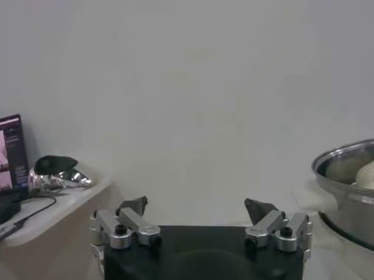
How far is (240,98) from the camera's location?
697mm

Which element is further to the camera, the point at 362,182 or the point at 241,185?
the point at 241,185

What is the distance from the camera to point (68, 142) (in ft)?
2.640

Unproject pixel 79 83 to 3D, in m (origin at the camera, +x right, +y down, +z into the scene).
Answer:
(-0.338, -0.177, 0.780)

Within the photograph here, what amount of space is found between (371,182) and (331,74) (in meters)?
0.353

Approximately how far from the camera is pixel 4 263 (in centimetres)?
89.9

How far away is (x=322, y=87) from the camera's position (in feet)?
2.146

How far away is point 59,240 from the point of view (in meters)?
0.847

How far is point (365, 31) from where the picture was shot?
61.7 centimetres

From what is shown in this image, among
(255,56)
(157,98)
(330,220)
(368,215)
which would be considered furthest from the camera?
(157,98)

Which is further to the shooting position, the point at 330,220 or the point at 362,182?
the point at 362,182

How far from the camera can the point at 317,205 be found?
32.3 centimetres

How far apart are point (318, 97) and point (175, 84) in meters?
0.390

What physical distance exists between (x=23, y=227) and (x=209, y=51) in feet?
1.982

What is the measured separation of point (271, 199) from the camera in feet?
2.339

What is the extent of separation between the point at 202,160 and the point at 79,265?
0.564 meters

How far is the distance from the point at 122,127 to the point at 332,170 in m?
0.568

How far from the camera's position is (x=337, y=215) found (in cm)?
31.5

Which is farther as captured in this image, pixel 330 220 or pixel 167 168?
pixel 167 168

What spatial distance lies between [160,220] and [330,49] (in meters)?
0.678

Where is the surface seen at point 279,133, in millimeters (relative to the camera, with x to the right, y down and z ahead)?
(256, -18, 689)

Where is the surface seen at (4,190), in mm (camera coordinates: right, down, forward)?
(-600, 163, 813)

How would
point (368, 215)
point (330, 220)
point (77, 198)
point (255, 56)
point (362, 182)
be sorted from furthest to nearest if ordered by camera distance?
point (255, 56)
point (77, 198)
point (362, 182)
point (330, 220)
point (368, 215)
